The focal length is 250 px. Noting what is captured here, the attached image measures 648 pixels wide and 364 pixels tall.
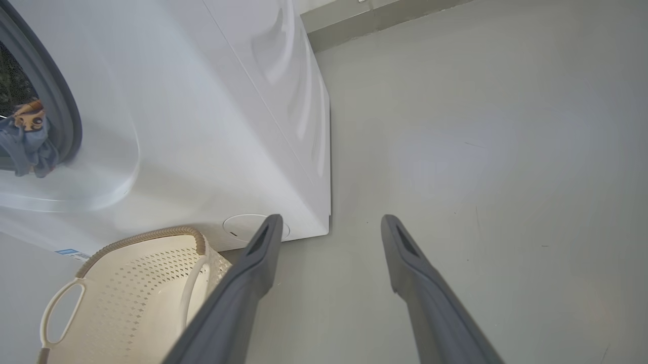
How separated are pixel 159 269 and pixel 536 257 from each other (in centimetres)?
61.4

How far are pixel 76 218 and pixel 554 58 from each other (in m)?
0.918

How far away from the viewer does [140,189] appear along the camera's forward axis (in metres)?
0.310

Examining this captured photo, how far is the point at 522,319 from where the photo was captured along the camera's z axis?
0.284m

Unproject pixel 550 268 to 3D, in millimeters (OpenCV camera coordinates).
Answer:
(283, 109, 302)

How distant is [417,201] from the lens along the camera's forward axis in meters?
0.420

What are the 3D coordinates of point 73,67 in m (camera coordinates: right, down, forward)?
(-0.214, -0.097, 0.199)

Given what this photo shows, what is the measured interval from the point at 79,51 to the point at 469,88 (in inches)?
24.14

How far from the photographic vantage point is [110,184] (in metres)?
0.325

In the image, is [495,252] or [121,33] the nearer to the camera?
[121,33]

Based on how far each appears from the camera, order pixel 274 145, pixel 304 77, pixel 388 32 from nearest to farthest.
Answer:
pixel 274 145 → pixel 304 77 → pixel 388 32

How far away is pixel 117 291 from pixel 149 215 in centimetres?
20.7

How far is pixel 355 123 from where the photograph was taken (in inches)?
23.15

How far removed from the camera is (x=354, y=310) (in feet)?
1.176

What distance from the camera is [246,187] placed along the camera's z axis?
310mm

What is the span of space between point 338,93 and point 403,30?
1.030 ft

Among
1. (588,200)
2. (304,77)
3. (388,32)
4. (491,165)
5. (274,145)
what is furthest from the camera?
(388,32)

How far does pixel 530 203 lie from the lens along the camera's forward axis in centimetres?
35.3

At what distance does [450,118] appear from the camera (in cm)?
49.6

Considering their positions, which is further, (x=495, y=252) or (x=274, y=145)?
(x=495, y=252)

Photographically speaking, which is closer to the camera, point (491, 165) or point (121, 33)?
point (121, 33)

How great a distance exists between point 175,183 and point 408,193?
0.354m

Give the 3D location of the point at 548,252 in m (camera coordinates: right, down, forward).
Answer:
(0.289, 0.092, 0.311)
